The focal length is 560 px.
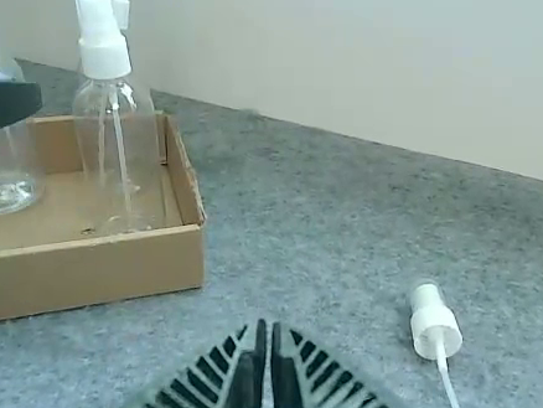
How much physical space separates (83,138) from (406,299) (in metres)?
0.194

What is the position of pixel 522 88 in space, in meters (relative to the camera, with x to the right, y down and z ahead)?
(0.179, -0.082, 0.392)

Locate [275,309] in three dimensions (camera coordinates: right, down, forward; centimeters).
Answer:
(0.2, 5.6, 29.2)

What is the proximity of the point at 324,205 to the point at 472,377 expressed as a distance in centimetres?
15.9

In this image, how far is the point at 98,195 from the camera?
0.329 m

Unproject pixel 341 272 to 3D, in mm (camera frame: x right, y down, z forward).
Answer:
(40, 39, 319)

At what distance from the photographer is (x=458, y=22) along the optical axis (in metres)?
0.393

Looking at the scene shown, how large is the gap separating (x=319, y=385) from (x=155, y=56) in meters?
0.459

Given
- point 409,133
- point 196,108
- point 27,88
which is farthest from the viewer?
point 196,108

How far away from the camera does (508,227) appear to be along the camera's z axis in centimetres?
36.1

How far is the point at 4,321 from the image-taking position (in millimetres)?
281

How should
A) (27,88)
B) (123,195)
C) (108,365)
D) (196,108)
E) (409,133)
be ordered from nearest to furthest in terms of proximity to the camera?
(27,88) → (108,365) → (123,195) → (409,133) → (196,108)

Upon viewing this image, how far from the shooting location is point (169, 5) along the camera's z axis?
491 mm

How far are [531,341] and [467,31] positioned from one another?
225 millimetres

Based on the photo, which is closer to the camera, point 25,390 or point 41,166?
point 25,390

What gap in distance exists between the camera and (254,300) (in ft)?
0.978

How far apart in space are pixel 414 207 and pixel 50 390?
0.247 meters

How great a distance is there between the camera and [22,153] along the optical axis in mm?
342

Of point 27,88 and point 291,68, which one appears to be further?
point 291,68

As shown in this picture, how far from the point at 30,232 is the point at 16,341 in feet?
0.286

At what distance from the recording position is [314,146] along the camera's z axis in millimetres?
450

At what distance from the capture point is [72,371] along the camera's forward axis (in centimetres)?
25.6
